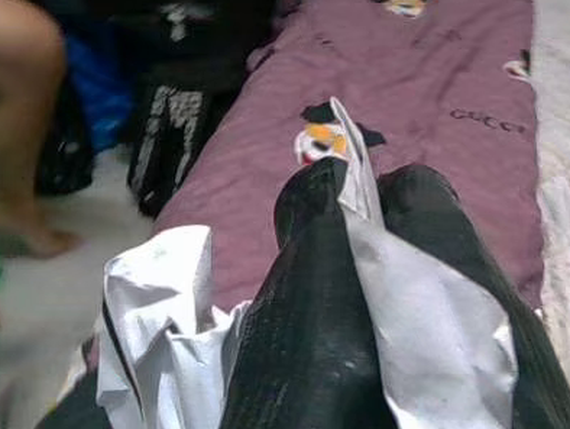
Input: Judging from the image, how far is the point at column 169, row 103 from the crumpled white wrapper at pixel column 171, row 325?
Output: 1.065 metres.
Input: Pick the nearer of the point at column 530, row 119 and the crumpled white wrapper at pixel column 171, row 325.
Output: The crumpled white wrapper at pixel column 171, row 325.
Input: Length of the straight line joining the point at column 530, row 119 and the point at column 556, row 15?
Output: 0.427 metres.
